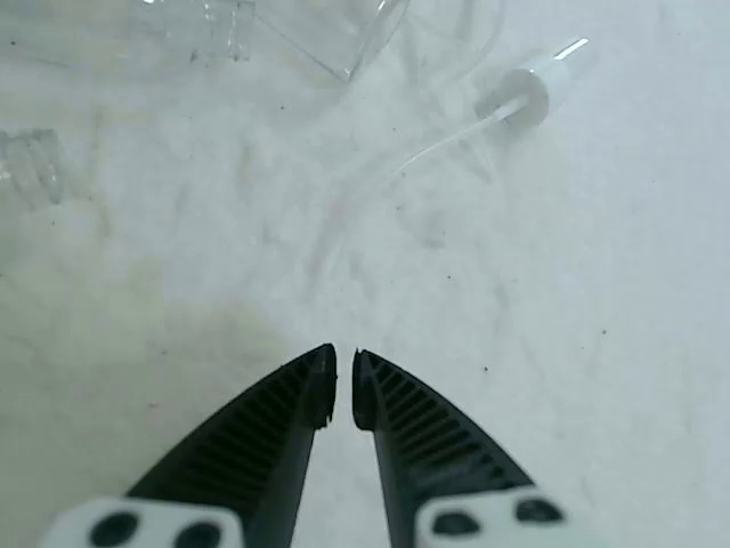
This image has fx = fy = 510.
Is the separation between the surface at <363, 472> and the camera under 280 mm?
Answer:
Yes.
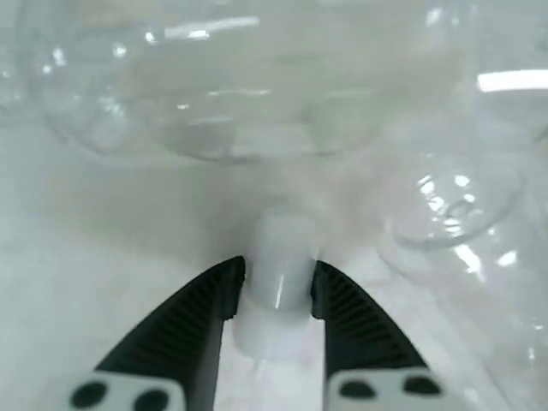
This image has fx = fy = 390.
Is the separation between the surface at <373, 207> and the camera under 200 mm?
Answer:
Yes.
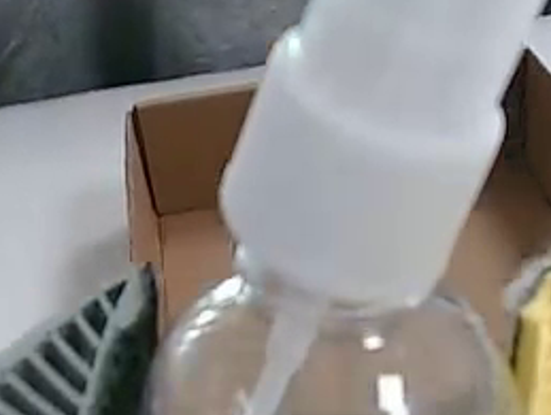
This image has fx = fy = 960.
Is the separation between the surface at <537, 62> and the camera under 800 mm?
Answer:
Yes.
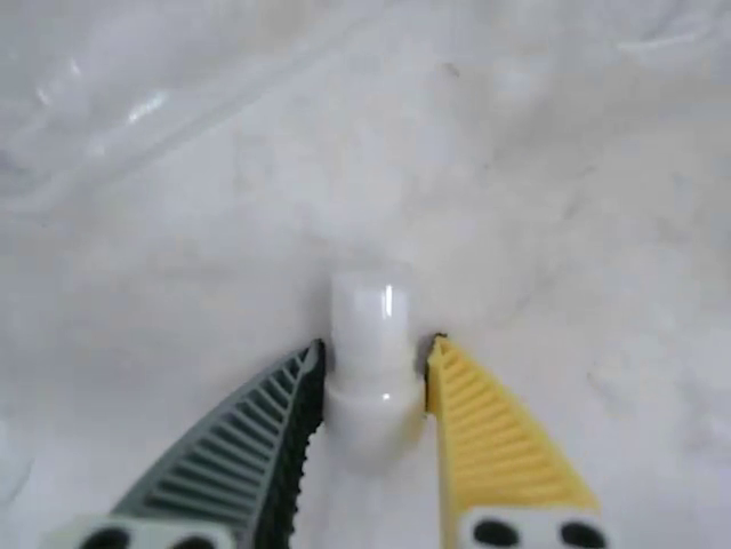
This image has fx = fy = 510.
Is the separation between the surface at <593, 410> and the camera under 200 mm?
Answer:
Yes.
